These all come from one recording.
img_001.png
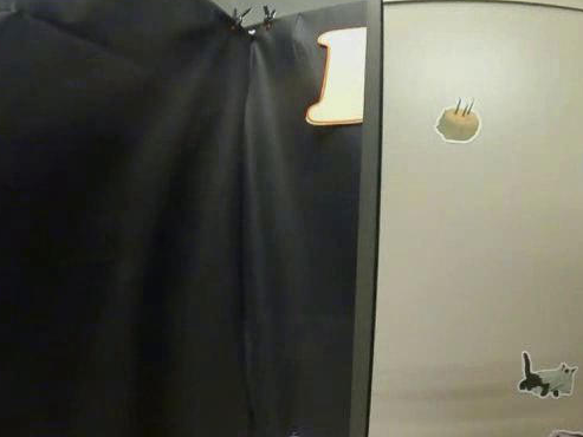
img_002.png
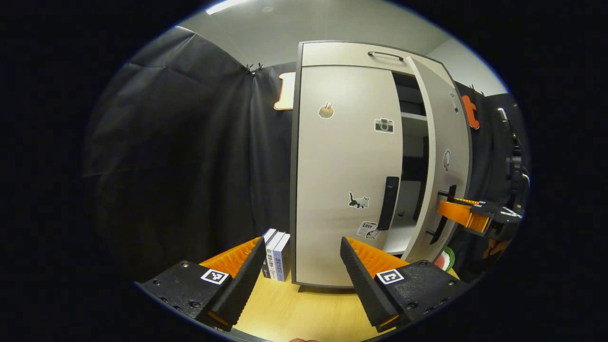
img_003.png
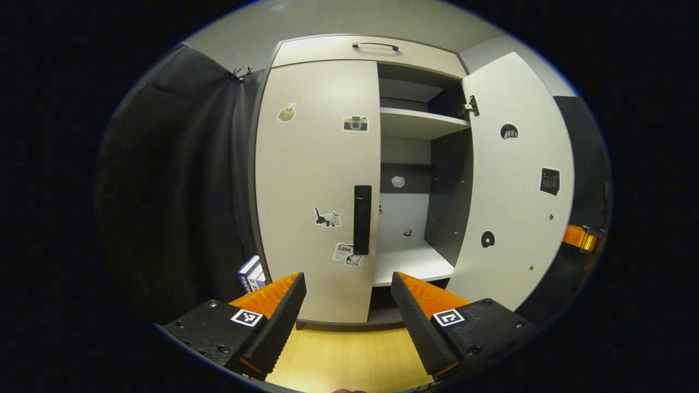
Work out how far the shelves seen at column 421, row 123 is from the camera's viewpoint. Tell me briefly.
Maybe 38.2cm.
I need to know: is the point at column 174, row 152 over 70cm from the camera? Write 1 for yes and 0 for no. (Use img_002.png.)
0
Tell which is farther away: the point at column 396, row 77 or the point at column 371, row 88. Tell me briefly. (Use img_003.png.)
The point at column 396, row 77 is more distant.
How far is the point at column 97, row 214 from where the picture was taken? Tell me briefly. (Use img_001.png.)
Estimated at 52.9cm.
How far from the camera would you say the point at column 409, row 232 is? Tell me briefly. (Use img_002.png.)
45.3cm or so.
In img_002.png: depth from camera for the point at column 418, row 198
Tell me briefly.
Close to 54.5cm.
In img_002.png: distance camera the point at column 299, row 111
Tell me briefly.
About 33.4cm.
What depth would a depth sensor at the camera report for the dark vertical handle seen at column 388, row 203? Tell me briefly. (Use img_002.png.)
About 28.3cm.
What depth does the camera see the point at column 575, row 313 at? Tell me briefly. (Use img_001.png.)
22.3cm from the camera.
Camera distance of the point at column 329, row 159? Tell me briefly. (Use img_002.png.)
I'd say 33.3cm.
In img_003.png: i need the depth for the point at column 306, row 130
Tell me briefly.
It's 30.2cm away.
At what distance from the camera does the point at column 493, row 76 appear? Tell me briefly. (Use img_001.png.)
27.3cm.
